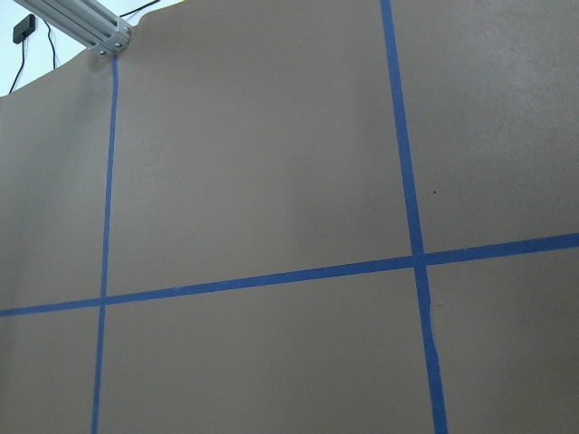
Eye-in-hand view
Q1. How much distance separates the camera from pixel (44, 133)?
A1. approximately 678 millimeters

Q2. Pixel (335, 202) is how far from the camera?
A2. approximately 406 millimeters

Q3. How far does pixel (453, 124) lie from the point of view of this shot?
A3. approximately 367 millimeters

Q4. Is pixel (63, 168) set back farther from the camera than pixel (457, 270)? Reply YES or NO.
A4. YES

